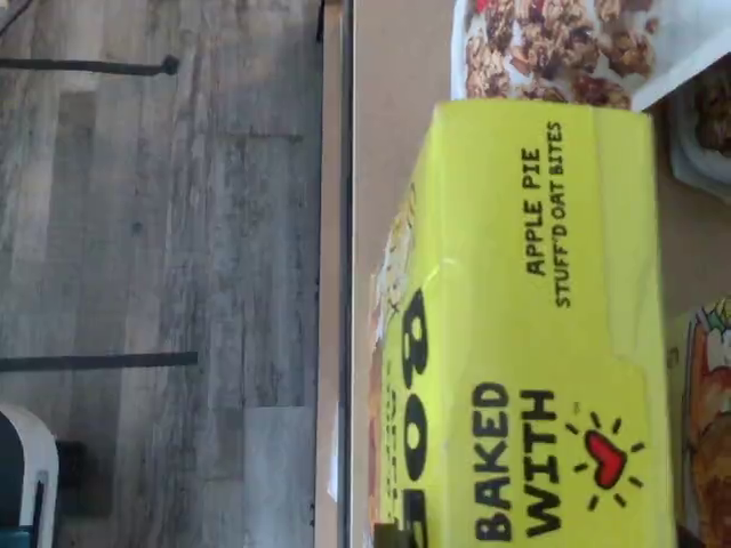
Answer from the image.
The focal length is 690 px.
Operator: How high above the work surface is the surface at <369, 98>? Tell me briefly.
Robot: Its height is 0.0 inches.
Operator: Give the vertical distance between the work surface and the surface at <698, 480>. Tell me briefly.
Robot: It's 1.5 inches up.
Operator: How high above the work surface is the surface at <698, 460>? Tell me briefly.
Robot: It's 1.5 inches up.
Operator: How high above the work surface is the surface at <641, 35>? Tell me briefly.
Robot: It's 4.4 inches up.
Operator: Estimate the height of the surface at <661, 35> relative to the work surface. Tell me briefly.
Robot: It's 4.6 inches up.
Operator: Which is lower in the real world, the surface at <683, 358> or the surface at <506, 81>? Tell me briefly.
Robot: The surface at <683, 358> is lower.
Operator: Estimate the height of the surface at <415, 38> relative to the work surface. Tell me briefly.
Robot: It's 0.0 inches up.
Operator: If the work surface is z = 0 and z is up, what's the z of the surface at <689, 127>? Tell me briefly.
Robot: Its height is 0.9 inches.
